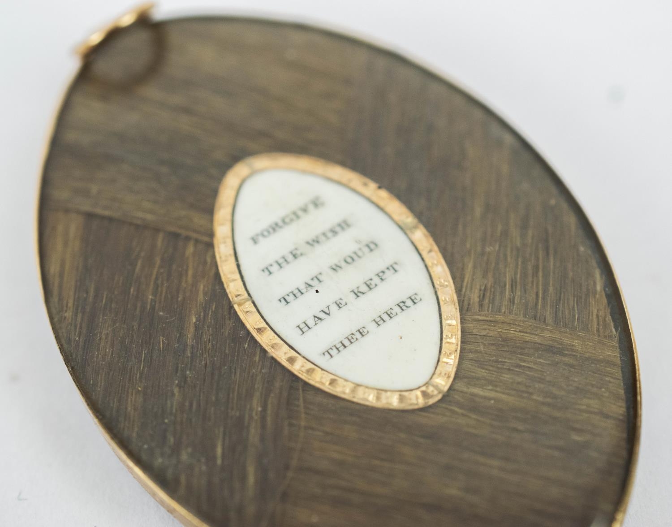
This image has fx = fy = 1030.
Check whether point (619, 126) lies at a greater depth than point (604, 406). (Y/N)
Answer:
Y.
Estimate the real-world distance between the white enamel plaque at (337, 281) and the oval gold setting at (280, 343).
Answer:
Around 0.6 centimeters.
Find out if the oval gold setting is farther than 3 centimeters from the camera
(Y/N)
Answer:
Y.
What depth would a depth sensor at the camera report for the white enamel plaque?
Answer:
Around 7.2 centimeters.
